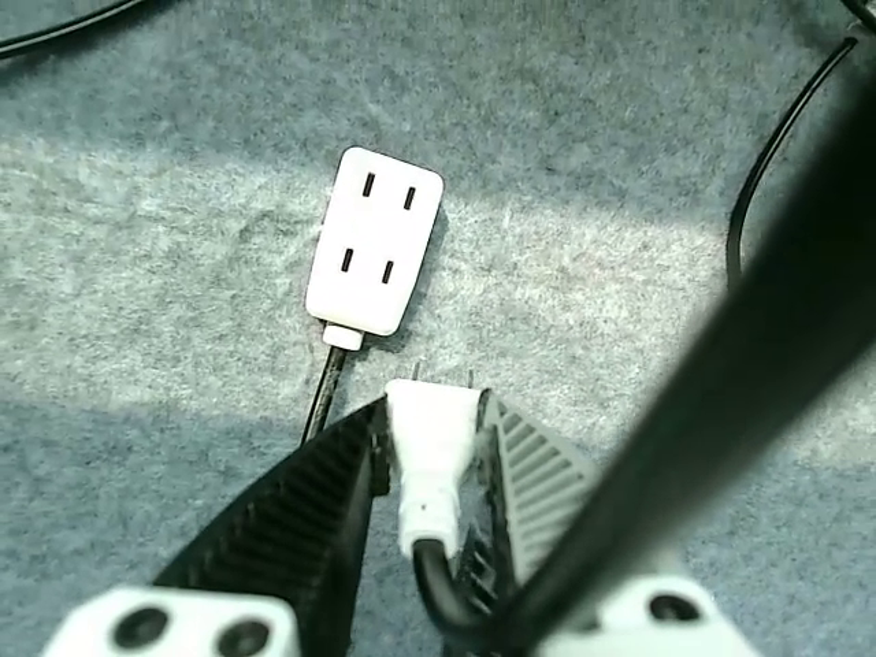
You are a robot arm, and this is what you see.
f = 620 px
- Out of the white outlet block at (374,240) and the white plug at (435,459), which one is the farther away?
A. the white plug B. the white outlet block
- B
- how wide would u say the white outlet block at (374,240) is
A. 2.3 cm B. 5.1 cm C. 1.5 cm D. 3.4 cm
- D
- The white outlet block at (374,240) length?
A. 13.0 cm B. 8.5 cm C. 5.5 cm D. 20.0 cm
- C
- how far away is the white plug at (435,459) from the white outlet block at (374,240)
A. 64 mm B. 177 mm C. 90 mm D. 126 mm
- C
